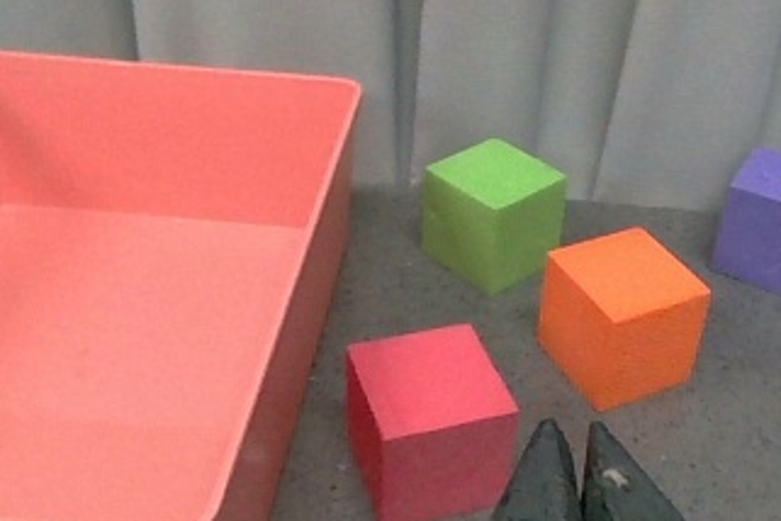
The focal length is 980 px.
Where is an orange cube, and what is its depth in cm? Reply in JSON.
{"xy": [624, 307], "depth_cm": 46.9}
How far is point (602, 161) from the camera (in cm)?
65.2
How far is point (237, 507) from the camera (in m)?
0.332
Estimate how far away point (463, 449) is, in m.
0.407
